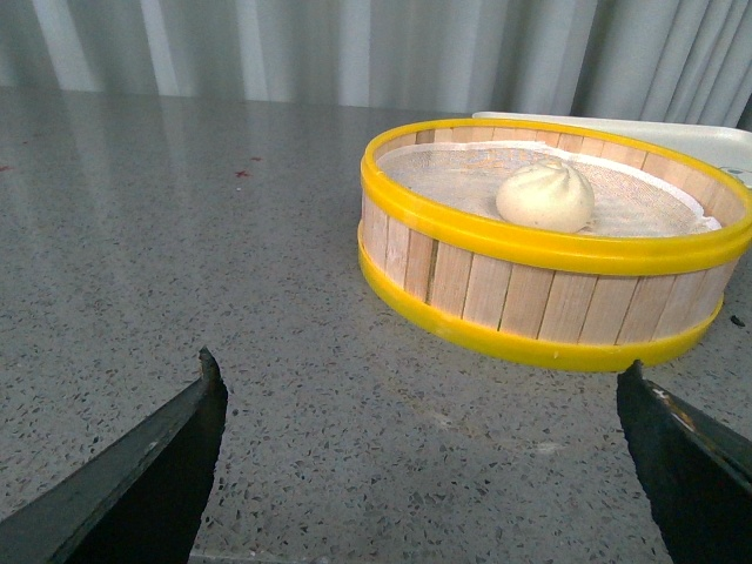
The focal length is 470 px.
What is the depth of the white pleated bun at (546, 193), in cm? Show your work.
True span ≈ 5.5 cm
Opposite edges: (500, 187), (594, 200)
Span in pixels = √((594 − 500)² + (200 − 187)²) = 95 px
Distance from the camera = focal length × true span ÷ span in pixels = 470 × 5.5 ÷ 95 = 27.2 cm
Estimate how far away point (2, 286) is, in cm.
26.2
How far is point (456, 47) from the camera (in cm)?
68.0
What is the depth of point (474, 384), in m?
0.21
